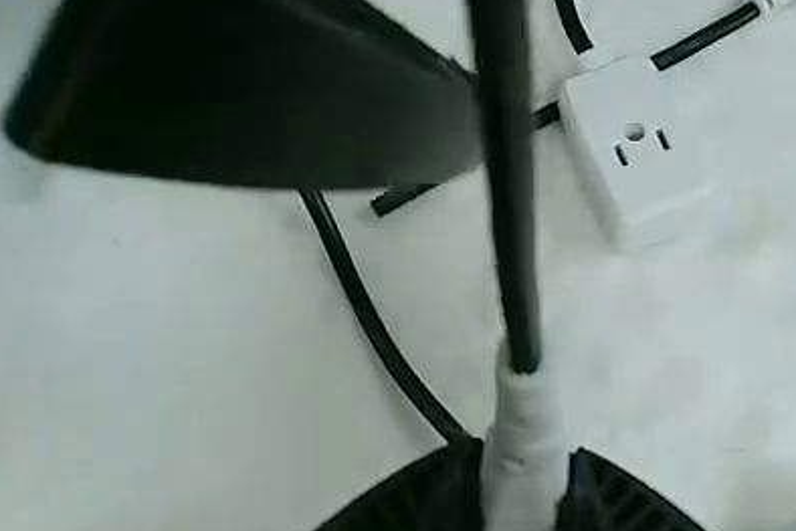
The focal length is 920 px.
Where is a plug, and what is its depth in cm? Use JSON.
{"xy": [641, 158], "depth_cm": 24.5}
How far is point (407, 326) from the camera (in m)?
0.249
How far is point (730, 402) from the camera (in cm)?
23.9
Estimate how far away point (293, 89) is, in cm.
8.7
